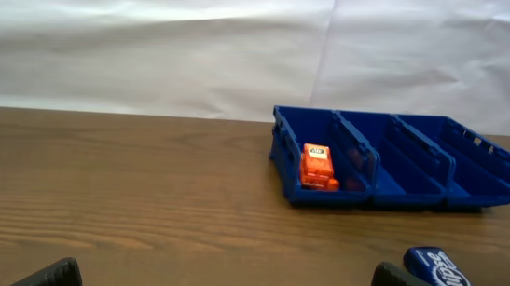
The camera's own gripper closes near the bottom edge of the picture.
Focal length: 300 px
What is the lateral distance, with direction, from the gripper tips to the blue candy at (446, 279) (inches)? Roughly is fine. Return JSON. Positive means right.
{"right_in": 8}
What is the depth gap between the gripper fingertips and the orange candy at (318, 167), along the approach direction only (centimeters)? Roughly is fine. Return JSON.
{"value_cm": 30}
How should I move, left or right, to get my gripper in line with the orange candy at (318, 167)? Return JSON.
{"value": "right"}
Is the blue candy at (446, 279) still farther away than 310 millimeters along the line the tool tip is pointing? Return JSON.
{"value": false}
